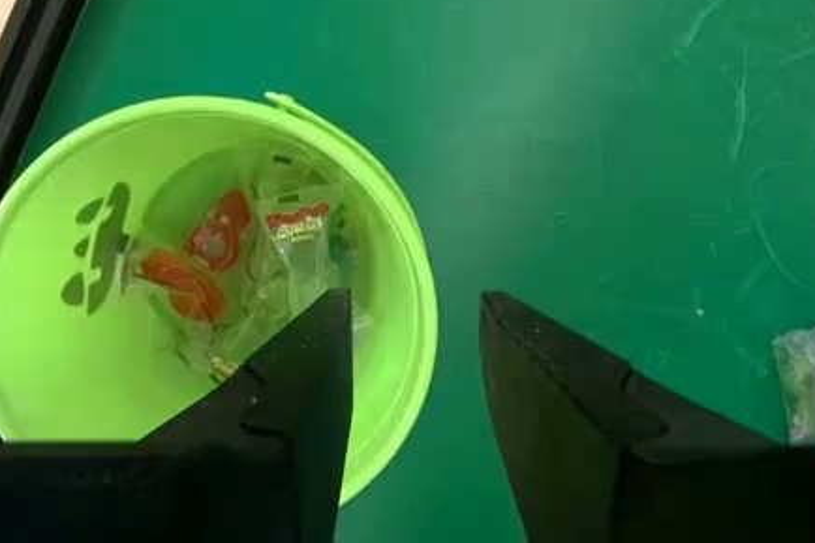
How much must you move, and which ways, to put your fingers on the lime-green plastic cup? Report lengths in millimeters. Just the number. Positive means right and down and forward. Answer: -119, 86, 103
